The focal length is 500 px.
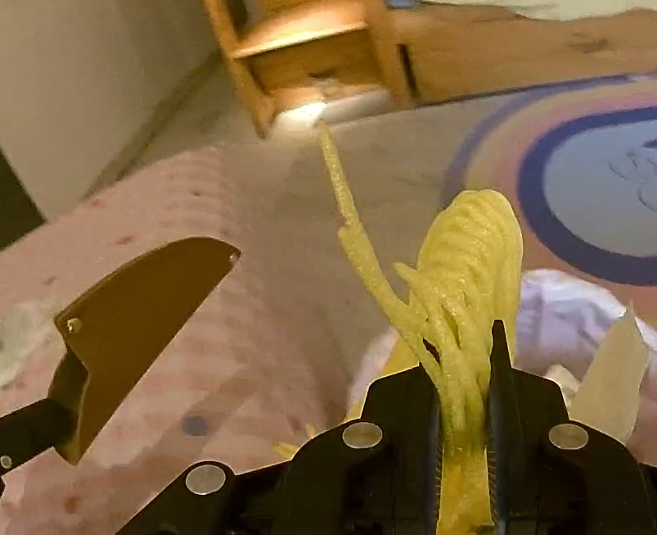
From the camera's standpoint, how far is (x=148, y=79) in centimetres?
188.7

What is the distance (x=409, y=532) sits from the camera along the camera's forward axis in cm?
7.2

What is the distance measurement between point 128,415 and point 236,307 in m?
0.130

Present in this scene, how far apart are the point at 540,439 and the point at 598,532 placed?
2.4 cm

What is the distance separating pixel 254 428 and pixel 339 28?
1.196 m

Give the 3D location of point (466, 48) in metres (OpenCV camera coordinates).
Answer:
(0.337, -0.560, 1.170)

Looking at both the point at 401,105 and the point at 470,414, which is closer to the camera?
the point at 470,414

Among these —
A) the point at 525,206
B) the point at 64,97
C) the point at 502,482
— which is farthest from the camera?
the point at 64,97

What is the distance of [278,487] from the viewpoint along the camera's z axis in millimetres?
80

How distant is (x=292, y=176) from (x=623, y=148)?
31.79 inches

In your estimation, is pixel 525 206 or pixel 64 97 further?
pixel 64 97

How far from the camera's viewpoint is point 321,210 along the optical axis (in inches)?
44.84

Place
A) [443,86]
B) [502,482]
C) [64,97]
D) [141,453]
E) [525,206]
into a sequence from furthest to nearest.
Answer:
[64,97] → [443,86] → [525,206] → [141,453] → [502,482]

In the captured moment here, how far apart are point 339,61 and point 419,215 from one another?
2.239 ft

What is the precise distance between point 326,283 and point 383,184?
0.982 ft

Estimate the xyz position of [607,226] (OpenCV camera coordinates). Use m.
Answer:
(0.488, -0.067, 0.789)

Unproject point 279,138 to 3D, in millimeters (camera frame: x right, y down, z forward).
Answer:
(-157, -380, 1492)

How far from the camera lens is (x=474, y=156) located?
107.3 cm

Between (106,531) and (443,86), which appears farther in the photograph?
(443,86)

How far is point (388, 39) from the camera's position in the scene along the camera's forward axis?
1.210 meters

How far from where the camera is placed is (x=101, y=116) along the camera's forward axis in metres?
1.648

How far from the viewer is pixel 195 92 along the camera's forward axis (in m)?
2.132

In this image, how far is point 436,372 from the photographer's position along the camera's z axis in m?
0.105
